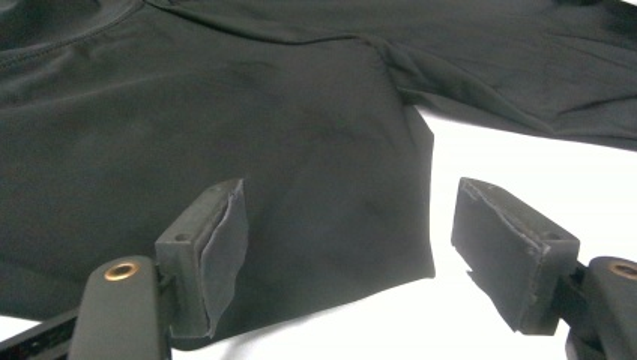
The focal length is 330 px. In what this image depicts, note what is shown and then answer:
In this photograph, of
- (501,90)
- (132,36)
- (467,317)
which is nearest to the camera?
(467,317)

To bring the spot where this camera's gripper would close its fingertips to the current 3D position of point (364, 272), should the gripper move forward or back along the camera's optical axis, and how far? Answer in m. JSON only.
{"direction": "forward", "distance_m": 0.029}

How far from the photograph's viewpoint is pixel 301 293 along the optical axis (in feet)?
0.44

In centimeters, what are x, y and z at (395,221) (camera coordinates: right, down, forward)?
(3.7, 2.0, 15.8)

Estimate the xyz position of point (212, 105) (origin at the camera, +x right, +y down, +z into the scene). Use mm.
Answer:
(-57, -40, 176)

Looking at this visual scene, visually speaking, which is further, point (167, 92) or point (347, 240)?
point (167, 92)

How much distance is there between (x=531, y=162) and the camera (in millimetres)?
191

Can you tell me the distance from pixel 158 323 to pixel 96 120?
0.15 meters

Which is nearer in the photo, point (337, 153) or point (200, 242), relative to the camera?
point (200, 242)

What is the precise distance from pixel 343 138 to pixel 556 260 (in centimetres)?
12.4

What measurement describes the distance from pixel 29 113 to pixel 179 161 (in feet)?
0.25

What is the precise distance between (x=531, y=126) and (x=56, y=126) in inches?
10.45

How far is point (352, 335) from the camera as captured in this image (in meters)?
0.13

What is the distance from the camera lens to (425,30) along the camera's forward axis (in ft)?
0.81

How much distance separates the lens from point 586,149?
20.5 centimetres

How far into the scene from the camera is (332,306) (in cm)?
13.3

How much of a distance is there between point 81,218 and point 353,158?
12.6cm

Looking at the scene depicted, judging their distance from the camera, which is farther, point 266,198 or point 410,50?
point 410,50

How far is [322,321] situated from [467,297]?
0.218ft

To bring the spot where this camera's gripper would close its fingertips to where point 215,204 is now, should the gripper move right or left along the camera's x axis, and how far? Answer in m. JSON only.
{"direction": "left", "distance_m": 0.035}

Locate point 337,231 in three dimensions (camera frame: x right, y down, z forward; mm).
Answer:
(8, 24, 149)

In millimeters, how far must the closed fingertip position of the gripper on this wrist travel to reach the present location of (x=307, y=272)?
43

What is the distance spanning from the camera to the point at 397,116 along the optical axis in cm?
19.1

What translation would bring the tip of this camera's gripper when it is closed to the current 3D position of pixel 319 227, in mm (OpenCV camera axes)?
(-9, 14, 35)

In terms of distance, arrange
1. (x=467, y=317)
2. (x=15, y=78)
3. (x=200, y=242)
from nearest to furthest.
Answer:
1. (x=200, y=242)
2. (x=467, y=317)
3. (x=15, y=78)

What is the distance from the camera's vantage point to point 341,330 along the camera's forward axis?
129 millimetres

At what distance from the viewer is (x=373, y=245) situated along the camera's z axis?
15.0 centimetres
